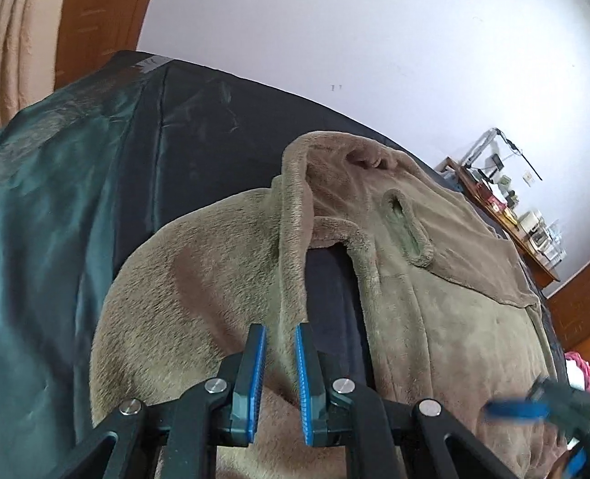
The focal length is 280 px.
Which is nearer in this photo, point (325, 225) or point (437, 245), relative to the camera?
point (325, 225)

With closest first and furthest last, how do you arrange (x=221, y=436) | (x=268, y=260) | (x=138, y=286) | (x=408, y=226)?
(x=221, y=436) → (x=138, y=286) → (x=268, y=260) → (x=408, y=226)

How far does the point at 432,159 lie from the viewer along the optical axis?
1790 mm

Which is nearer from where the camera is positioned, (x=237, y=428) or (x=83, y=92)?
(x=237, y=428)

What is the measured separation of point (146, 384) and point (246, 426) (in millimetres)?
80

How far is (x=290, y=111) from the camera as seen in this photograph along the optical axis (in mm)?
460

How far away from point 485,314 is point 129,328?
1.307 ft

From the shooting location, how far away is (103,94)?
0.912 feet

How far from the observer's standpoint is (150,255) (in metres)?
0.158

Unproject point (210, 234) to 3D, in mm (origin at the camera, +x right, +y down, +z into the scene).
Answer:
(-60, -4, 193)

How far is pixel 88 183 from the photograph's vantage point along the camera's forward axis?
18.4 cm

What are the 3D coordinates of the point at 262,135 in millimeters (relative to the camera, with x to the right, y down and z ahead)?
(-42, -139, 353)

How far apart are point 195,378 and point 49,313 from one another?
100 mm

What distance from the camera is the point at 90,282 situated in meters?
0.138

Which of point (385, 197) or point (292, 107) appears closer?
point (385, 197)

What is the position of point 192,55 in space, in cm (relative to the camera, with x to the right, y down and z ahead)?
(-60.4, -114.3, 136.0)

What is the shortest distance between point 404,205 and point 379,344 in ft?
0.603

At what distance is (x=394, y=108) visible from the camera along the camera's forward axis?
157.0cm

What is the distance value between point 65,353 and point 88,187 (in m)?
0.139

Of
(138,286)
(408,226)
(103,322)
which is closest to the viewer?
(103,322)

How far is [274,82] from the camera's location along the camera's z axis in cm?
150.5

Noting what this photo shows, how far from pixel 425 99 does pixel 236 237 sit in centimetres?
180.9

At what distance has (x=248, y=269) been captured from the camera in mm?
192
